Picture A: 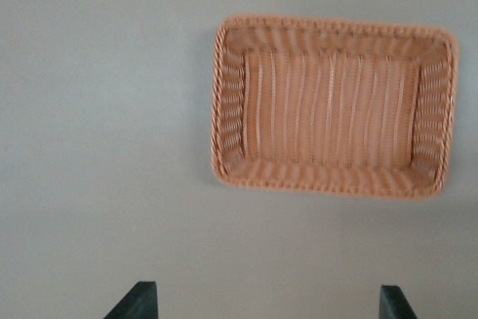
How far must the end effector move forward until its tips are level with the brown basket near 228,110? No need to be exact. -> Approx. 0.41 m.
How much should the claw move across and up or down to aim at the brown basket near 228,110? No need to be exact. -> 0.09 m left, 0.11 m up.
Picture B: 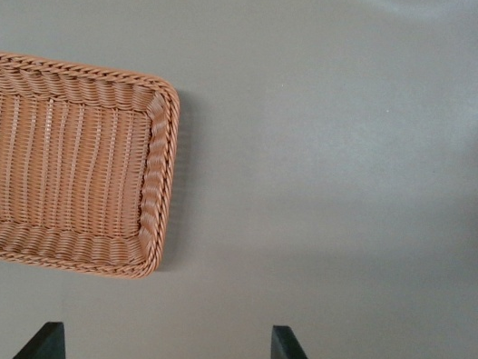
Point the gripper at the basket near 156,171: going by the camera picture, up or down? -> Up.
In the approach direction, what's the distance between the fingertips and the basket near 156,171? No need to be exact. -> Approx. 0.29 m.
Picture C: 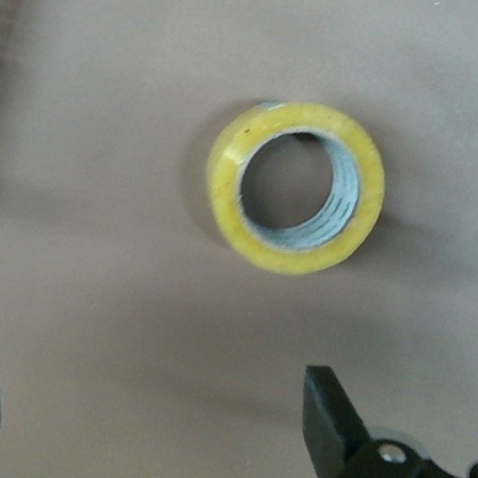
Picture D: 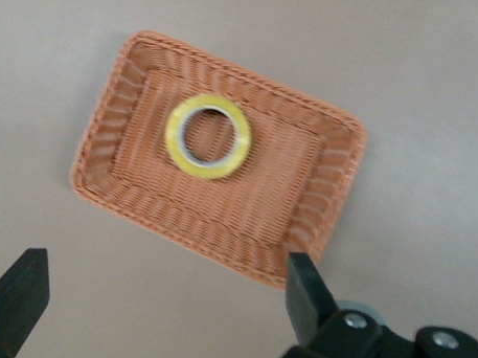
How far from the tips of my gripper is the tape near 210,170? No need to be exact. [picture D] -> Approx. 0.40 m.
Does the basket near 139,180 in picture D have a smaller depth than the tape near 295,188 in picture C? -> No.
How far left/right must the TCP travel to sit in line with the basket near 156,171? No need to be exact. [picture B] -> 0.03 m left.
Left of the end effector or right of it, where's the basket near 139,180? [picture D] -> Left.
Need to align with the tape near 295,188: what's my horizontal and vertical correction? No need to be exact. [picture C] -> 0.09 m right, 0.05 m up.
